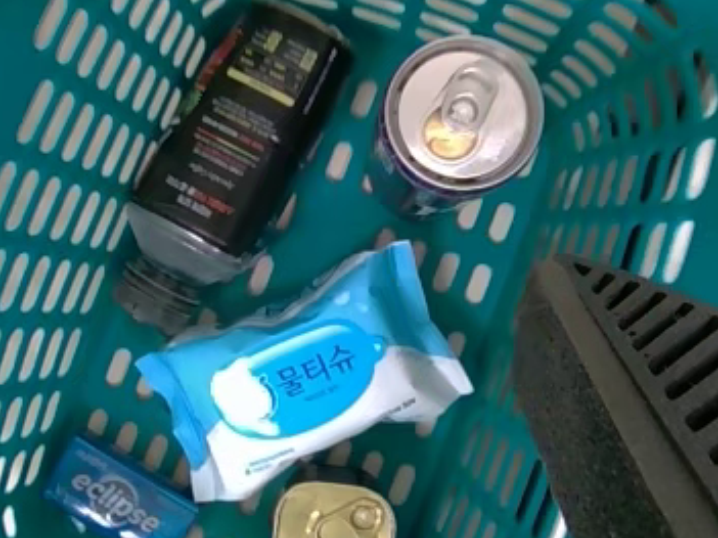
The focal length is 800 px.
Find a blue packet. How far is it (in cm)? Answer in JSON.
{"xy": [109, 496], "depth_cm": 40.7}
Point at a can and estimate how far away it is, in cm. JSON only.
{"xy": [459, 123], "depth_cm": 27.9}
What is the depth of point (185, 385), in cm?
38.7
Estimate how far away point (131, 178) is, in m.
0.395
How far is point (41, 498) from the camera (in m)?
0.418
